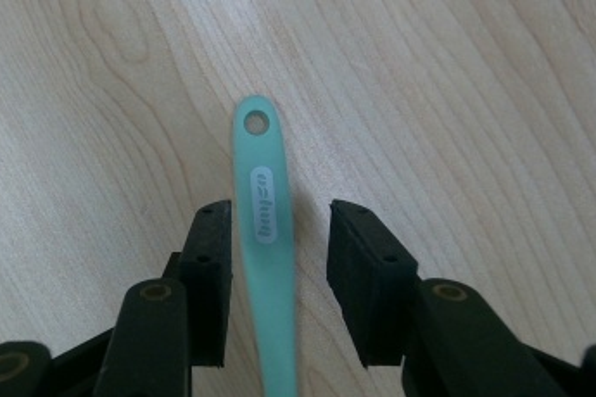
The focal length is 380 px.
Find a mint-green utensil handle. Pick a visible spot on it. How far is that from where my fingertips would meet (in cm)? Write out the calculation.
Where the fingertips would meet: pixel (279, 228), depth ~ 11.2 cm
Mint-green utensil handle: pixel (265, 173), depth ~ 12.3 cm
Forward = object depth - fingertip depth = 12.3 - 11.2 = 1.1 cm
Right of the fingertips ~ -0.4 cm
Down from the fingertips ~ -1.7 cm
Total distance = sqrt(forward**2 + right**2 + down**2) = sqrt(1.1**2 + (-0.4)**2 + (-1.7)**2) = 2.1 cm
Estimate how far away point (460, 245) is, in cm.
13.0
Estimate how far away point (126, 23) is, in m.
0.120
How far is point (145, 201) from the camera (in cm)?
12.6
